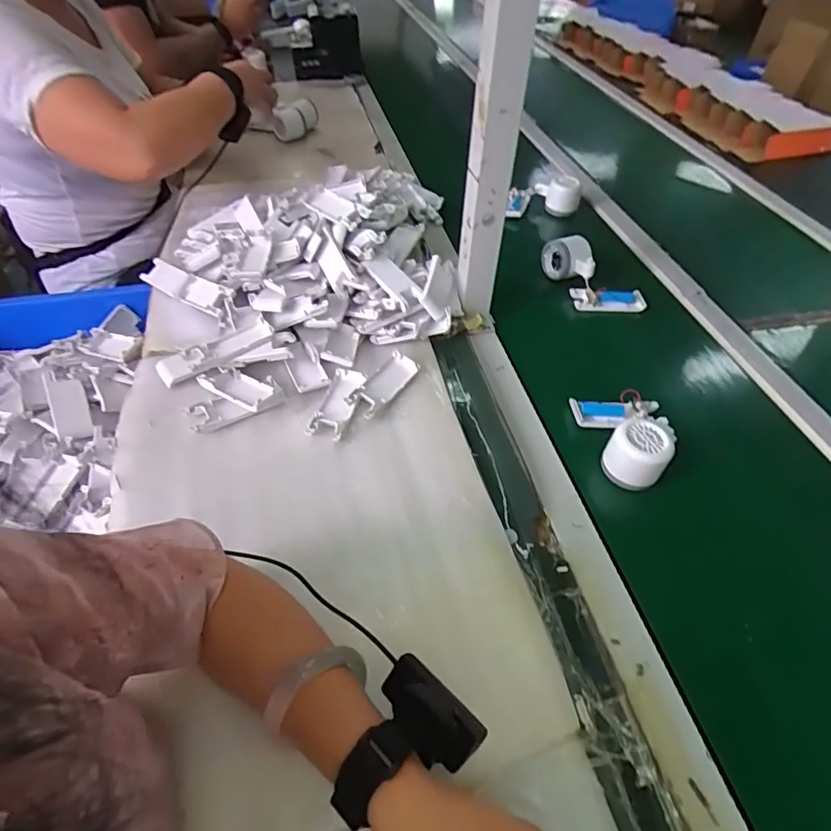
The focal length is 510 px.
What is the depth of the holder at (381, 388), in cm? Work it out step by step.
Endpoints: (414, 361), (362, 414)
True span ≈ 8.6 cm
Span in the image = √((414 − 362)² + (414 − 361)²) = 74 px
Depth = focal length × true span / span in the image = 510 × 8.6 / 74 = 59.3 cm
